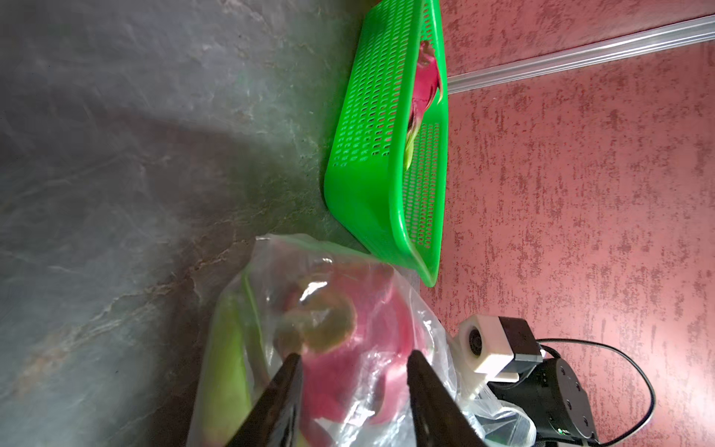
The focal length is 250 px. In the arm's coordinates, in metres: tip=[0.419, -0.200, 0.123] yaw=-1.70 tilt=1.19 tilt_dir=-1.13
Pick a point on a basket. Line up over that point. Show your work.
Basket: at (385, 202)
Going straight down, the gripper lands at: (179, 322)
Offset right in the picture ≈ 0.112 m
Offset up in the picture ≈ 0.072 m
Picture right, in the arm's axes = (cos(yaw), sin(yaw)) = (cos(-1.70), sin(-1.70)) = (-0.129, -0.992)
Picture up, in the arm's axes = (-sin(yaw), cos(yaw)) = (0.992, -0.129)
Move = offset right × picture right + offset up × picture up = 0.112 × (-0.129, -0.992) + 0.072 × (0.992, -0.129) = (0.057, -0.120) m
Target = tip + move = (0.419, -0.200) + (0.057, -0.120) = (0.476, -0.320) m
Distance to move = √(0.057² + (-0.120)²) = 0.133 m
Already lined up (within 0.02 m)? 0.133 ≥ 0.02, so no
